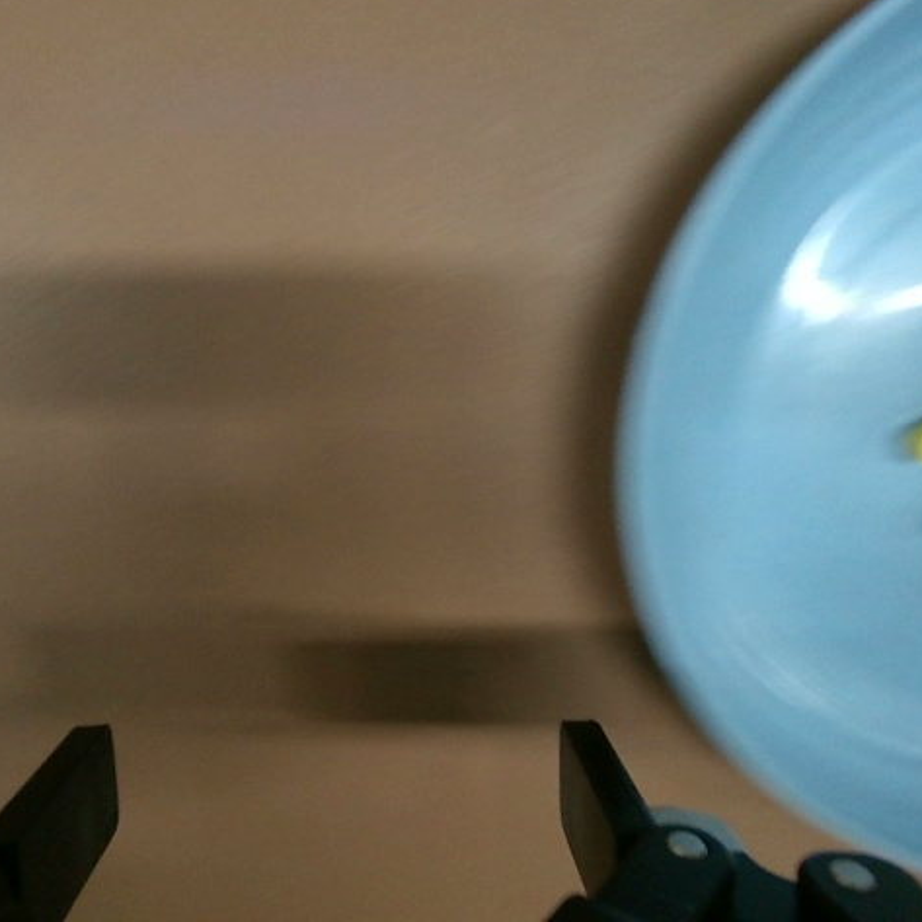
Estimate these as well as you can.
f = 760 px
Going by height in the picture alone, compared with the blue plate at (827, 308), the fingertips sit lower.
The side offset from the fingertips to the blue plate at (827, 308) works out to 0.104 metres to the right.
